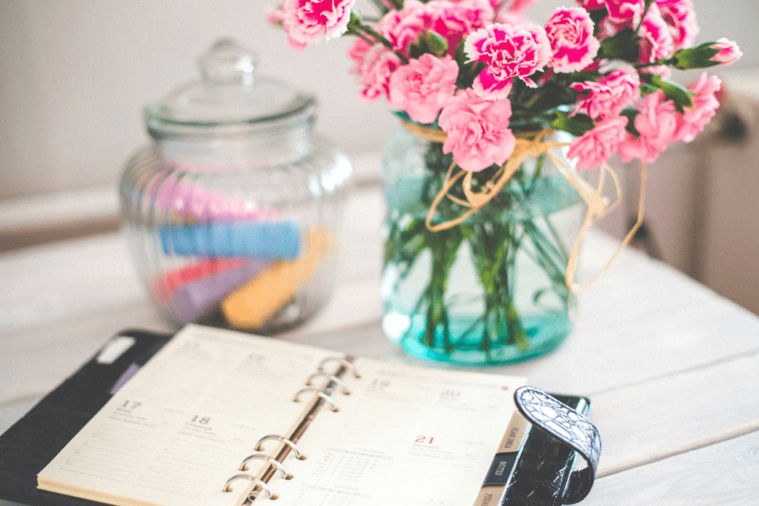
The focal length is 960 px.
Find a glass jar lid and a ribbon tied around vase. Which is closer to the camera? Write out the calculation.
Glass jar lid: at (228, 99), depth ≈ 65.3 cm
Ribbon tied around vase: at (511, 167), depth ≈ 56.3 cm
Comparison: 56.3 < 65.3
Answer: ribbon tied around vase
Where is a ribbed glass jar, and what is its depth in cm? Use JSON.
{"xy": [236, 199], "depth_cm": 64.7}
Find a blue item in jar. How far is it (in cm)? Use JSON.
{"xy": [233, 240], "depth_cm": 64.3}
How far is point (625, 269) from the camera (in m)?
0.745
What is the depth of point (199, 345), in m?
0.619
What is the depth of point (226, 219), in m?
0.643
